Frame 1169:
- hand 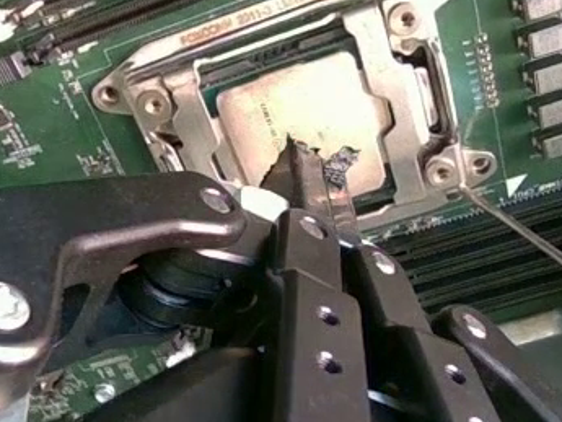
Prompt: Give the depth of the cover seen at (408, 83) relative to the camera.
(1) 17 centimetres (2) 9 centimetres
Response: 1

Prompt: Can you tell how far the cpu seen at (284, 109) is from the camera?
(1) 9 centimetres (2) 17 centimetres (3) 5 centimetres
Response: 2

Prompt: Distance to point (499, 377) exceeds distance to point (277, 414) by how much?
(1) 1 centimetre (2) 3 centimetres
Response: 2

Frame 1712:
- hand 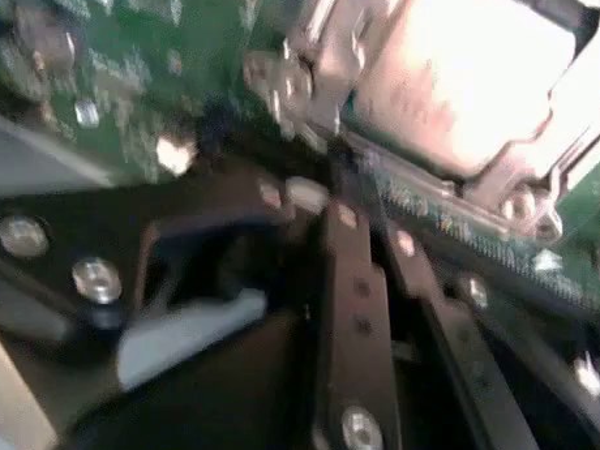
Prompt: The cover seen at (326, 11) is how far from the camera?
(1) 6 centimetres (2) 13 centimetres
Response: 2

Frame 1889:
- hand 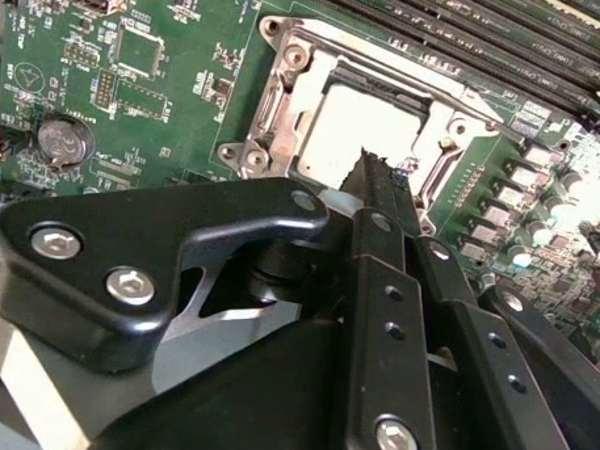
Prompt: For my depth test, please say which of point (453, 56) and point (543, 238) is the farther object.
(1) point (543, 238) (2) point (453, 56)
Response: 1

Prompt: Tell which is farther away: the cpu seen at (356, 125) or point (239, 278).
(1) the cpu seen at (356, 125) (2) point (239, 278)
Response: 1

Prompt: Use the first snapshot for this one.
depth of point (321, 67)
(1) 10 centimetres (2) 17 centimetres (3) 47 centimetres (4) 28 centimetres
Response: 2

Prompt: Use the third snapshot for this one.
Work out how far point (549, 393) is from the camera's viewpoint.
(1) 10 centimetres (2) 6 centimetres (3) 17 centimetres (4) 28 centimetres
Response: 1

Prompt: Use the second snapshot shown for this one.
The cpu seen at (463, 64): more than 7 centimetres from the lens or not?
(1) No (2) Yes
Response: 2

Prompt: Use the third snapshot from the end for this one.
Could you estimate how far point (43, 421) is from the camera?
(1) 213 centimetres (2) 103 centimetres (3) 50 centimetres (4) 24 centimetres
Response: 4

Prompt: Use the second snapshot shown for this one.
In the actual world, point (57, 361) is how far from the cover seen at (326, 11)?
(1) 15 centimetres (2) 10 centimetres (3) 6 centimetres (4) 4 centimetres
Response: 2

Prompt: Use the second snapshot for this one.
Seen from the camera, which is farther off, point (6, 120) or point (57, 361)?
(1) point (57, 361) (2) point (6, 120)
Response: 2

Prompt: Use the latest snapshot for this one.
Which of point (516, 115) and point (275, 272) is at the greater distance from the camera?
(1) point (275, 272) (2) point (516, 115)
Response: 2

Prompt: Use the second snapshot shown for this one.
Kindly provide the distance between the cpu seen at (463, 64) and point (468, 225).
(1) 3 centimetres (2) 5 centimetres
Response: 2

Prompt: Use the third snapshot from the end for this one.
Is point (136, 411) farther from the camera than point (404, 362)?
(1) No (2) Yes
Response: 1

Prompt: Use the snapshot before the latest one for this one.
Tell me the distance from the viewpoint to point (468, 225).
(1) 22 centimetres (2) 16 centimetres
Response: 2

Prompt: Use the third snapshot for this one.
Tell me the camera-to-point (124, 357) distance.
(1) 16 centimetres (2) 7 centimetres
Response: 2

